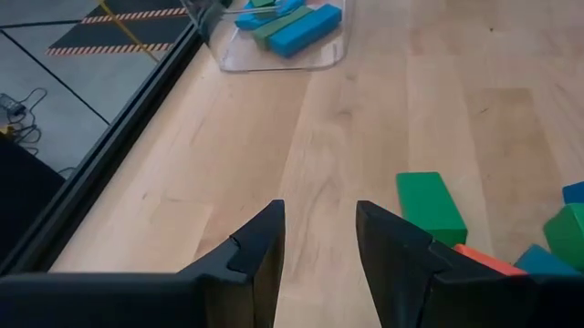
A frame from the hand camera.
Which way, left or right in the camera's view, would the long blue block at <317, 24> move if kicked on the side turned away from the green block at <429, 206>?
right
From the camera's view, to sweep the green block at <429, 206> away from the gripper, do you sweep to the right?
yes
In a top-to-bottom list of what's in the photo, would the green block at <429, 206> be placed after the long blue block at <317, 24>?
yes
